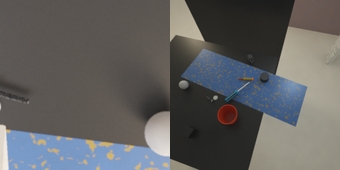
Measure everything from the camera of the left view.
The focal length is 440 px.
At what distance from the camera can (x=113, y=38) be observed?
0.412 meters

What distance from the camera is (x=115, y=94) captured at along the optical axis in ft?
1.465

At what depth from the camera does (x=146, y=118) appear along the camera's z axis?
1.529ft

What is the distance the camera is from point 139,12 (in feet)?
1.310

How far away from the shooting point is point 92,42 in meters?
0.412

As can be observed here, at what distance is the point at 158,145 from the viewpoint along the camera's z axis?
17.09 inches

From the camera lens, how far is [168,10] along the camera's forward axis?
0.401 metres

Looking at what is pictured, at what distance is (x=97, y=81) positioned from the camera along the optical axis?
0.437 metres
